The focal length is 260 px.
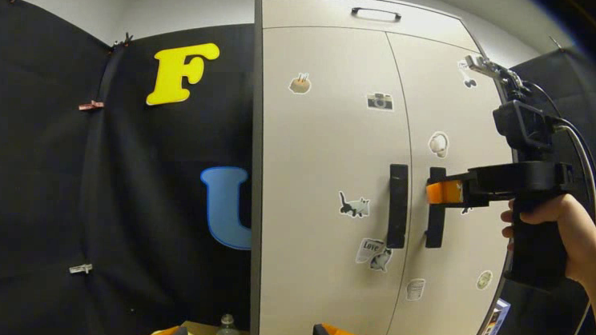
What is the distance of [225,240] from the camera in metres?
0.87

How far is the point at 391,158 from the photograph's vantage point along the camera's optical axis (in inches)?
17.09

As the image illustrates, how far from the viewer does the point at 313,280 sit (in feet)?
1.37

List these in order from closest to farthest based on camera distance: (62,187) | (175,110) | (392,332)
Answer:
(392,332) < (62,187) < (175,110)

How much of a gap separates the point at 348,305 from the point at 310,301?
0.07 meters

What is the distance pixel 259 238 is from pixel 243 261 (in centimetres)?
51.5

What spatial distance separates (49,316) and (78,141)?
30.72 inches

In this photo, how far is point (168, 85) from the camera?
92.5 centimetres

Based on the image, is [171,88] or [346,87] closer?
[346,87]

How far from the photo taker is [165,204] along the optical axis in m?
0.86

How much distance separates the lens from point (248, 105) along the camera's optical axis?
0.94m

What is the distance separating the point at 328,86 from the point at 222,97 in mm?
605

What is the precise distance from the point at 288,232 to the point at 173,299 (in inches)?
30.82

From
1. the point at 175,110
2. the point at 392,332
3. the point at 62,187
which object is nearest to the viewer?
the point at 392,332

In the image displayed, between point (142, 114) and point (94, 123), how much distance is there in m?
0.21

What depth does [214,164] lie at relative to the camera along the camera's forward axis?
35.39 inches

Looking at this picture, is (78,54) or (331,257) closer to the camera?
(331,257)

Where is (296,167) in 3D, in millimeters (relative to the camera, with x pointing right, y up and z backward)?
(-2, 0, -438)

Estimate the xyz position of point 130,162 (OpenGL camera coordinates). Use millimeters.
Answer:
(-628, 46, -832)

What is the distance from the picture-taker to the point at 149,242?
822 mm

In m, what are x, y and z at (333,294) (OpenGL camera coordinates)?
(0.075, -0.257, -0.412)

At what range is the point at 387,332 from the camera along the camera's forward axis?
39.8 centimetres
